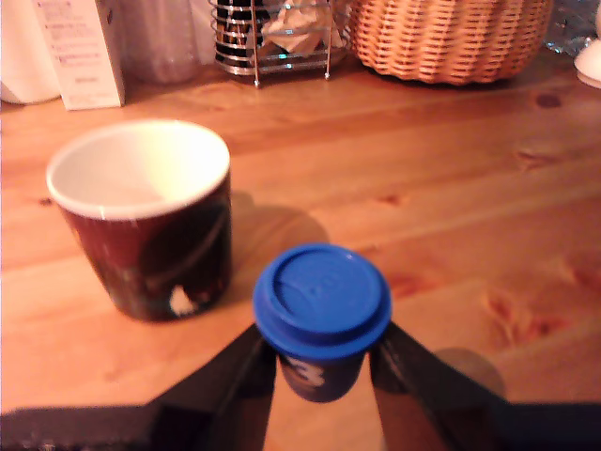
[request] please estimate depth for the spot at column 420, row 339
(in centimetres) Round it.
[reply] 23 cm
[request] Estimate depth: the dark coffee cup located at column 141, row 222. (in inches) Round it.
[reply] 7 in
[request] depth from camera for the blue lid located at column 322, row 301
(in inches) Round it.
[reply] 4 in
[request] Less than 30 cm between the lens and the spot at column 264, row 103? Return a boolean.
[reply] false
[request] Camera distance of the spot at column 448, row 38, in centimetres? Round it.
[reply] 43 cm
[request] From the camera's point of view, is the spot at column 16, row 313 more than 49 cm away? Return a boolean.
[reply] false
